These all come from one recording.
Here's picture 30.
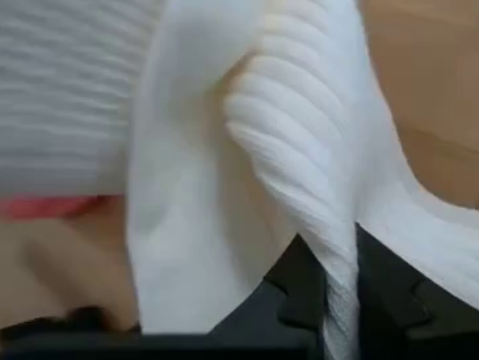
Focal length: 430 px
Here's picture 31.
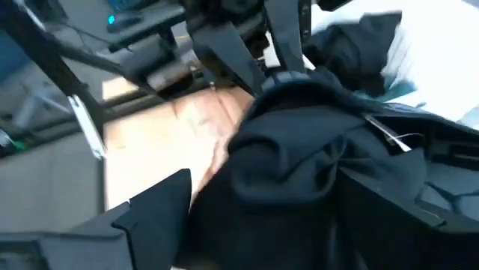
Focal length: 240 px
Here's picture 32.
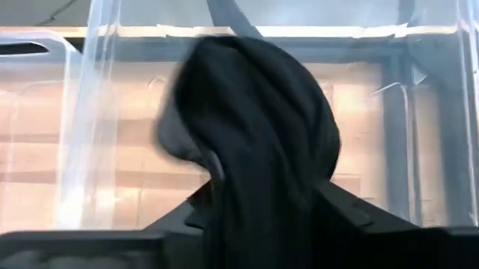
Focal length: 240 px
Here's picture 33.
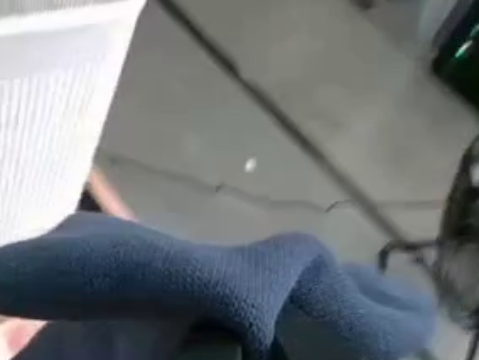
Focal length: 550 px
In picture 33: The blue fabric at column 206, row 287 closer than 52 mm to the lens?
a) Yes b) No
b
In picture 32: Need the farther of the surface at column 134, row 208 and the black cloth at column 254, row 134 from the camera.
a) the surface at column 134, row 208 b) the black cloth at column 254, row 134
a
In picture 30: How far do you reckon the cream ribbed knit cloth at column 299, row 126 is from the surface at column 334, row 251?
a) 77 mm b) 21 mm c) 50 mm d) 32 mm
d
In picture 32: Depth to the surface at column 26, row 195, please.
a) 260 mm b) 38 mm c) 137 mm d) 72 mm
a
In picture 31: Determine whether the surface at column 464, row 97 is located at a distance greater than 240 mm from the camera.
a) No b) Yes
b
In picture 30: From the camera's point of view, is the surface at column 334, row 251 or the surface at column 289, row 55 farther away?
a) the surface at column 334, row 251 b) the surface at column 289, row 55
b
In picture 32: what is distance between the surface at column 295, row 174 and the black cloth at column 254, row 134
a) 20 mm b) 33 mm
a
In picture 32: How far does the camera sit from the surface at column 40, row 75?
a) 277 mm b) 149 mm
a
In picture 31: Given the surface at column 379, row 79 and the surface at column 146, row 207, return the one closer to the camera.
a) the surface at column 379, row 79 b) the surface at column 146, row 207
b
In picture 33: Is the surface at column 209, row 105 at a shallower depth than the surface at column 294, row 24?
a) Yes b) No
a
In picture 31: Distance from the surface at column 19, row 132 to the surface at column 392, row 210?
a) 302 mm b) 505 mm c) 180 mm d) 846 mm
d
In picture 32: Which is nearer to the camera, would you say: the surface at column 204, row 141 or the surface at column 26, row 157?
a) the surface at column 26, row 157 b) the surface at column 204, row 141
b
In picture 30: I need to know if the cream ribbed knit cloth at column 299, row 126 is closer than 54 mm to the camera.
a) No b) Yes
a
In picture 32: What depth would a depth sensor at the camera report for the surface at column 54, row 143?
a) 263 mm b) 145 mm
a
